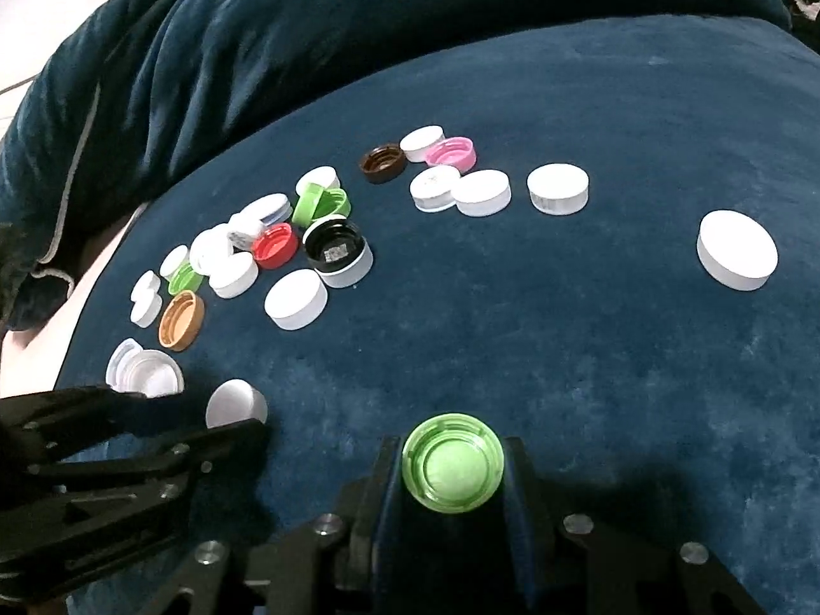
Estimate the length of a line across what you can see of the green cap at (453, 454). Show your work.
True size ≈ 3.0 cm
Endpoints: (453, 413), (453, 514)
Size in pixels = 514 - 413 = 101 px
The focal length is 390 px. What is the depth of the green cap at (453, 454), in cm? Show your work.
Depth = focal length · true size / size in pixels = 390 · 3.0 / 101 = 11.6 cm
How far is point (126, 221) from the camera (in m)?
0.381
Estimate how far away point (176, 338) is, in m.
0.206
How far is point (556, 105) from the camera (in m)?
0.232
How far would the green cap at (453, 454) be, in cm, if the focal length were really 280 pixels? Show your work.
Depth = focal length · true size / size in pixels = 280 · 3.0 / 101 = 8.3 cm
